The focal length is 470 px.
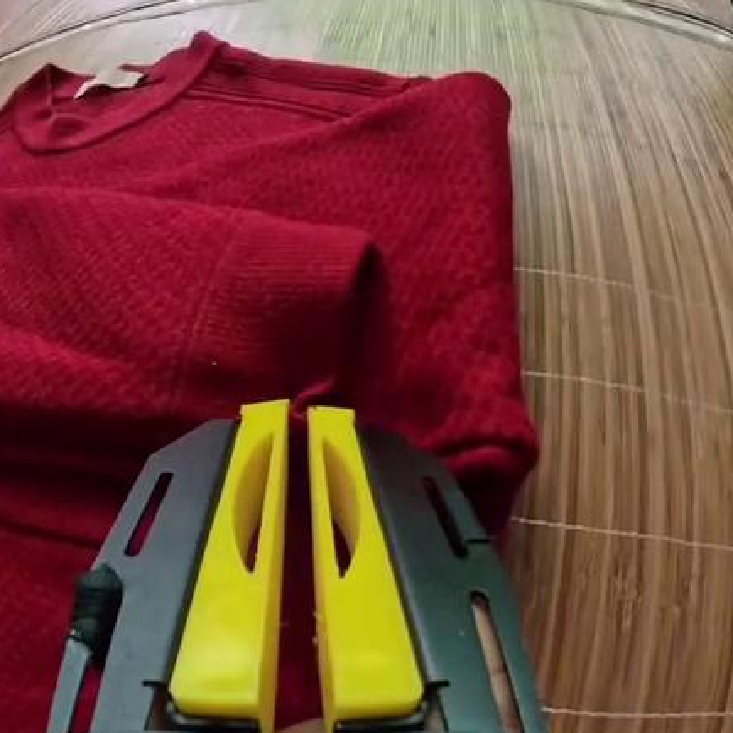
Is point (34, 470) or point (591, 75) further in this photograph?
point (591, 75)

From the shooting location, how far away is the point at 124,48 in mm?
415

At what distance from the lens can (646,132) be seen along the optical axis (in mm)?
301

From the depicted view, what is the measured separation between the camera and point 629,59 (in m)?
0.347

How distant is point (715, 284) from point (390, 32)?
1.062ft

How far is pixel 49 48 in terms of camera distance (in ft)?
1.524

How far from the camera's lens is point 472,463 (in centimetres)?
17.6

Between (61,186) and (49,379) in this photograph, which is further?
(61,186)

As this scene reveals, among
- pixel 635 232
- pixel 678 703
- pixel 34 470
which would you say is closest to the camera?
pixel 678 703

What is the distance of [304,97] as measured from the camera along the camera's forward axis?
0.314m

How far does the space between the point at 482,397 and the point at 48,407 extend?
198 mm

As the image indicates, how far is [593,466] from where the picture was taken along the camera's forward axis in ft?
0.661

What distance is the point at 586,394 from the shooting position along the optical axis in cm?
21.7

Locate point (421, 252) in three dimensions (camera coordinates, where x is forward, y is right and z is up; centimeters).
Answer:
(22.8, 2.7, 5.5)

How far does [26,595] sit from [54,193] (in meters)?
0.253

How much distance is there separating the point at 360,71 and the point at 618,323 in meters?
0.242

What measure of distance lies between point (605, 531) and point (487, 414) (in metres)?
0.080

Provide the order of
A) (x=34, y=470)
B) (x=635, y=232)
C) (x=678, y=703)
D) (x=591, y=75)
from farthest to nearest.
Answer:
(x=591, y=75)
(x=635, y=232)
(x=34, y=470)
(x=678, y=703)

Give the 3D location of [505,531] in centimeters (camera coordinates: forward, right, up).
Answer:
(19.0, 6.1, -6.8)

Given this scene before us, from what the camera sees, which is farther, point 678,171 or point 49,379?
point 678,171

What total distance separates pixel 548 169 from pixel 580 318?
0.110 metres

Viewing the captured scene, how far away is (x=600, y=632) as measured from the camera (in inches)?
6.64

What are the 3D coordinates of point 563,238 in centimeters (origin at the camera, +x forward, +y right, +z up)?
(25.8, 11.2, 7.4)
